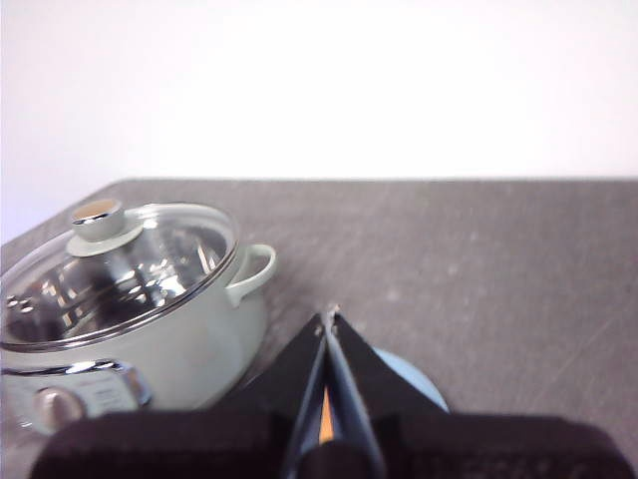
> As seen in the photo, which lies farther from the camera: the point at <213, 135> or the point at <524, 388>?
The point at <213, 135>.
> Looking at this photo, what's the depth of the point at <25, 104>, in centimeters?
106.3 centimeters.
> please estimate depth for the point at <356, 337>
In centimeters, please.
11.4 centimeters.
> camera distance: the point at <349, 103> less than the point at <494, 272>?
No.
> How far apart are the point at <349, 103> and the point at <25, 104> in real space, point to point, in centimeters?
80.0 centimeters.
> Depth of the point at <373, 89> from the viewer, in centimeters?
77.5 centimeters.
> Based on this photo, what's the distance between the point at <524, 388> and the point at <356, 337>, in centimeters?
35.0 centimeters.
